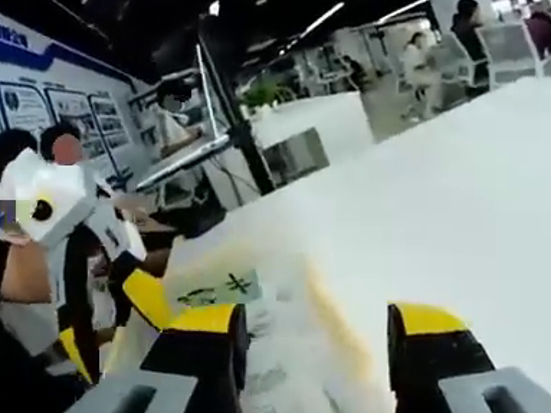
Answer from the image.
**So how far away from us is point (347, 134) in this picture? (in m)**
2.017 meters

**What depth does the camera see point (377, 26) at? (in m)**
4.073 meters

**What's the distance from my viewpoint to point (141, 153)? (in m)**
4.152 meters

